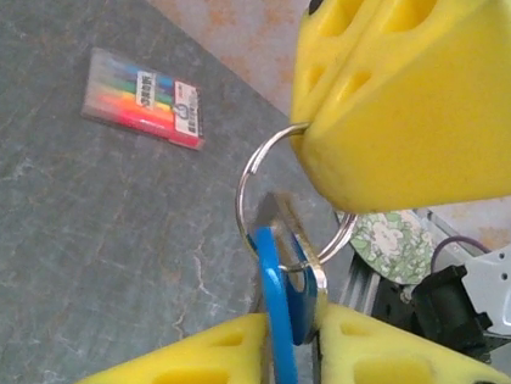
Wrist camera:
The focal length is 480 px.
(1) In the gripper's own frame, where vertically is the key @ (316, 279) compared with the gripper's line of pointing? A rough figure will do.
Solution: up 2 centimetres
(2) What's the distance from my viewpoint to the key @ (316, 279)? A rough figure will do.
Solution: 8 centimetres
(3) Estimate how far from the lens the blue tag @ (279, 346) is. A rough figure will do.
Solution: 7 centimetres
